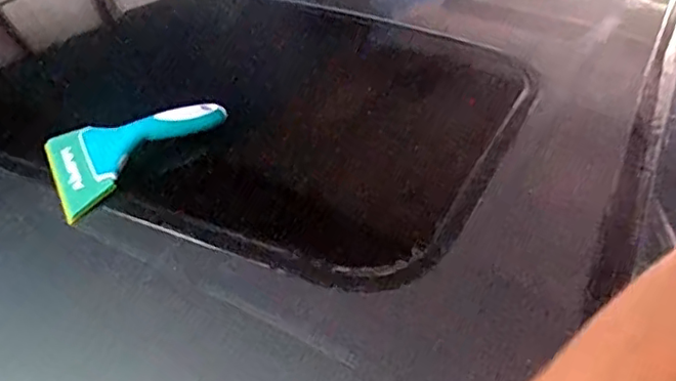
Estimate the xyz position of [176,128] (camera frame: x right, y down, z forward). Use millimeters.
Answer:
(-157, -60, 610)

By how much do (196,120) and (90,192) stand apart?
12.3cm

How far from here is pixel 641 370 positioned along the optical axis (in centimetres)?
27.2

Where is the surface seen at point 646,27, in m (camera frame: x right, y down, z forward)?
(0.583, -0.308, 1.180)

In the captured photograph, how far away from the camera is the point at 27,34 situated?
2.066m

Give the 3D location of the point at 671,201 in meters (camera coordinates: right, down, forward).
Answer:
(0.315, 0.010, 0.592)

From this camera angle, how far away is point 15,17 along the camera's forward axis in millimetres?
2054

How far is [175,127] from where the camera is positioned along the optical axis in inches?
23.98

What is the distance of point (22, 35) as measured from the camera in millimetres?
2060

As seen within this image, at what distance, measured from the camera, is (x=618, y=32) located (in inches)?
46.46

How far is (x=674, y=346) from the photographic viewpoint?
0.921 ft

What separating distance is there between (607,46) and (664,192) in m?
0.740

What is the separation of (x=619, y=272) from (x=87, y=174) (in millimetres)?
527

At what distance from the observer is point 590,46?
1.253 metres

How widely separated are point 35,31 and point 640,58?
1818mm

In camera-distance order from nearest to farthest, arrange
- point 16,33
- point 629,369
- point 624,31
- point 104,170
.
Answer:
point 629,369 < point 104,170 < point 624,31 < point 16,33

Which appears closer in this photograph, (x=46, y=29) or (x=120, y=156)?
(x=120, y=156)

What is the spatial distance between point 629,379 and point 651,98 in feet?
1.584

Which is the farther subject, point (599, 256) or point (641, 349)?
point (599, 256)

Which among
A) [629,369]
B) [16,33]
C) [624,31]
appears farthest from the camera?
[16,33]

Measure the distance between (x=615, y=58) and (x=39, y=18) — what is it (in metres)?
1.763

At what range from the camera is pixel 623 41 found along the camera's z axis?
121.4 cm

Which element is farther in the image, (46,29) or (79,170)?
(46,29)
